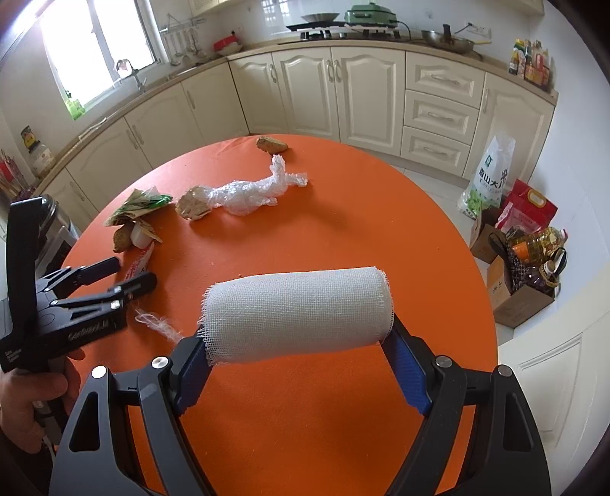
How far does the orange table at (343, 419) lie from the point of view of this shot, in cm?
11.2 cm

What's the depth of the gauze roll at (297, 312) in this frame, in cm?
9.0 cm

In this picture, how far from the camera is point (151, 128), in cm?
109.5 cm

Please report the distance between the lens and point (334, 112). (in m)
1.278 m

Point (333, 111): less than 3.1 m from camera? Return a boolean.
True

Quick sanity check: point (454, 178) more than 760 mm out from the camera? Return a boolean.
True

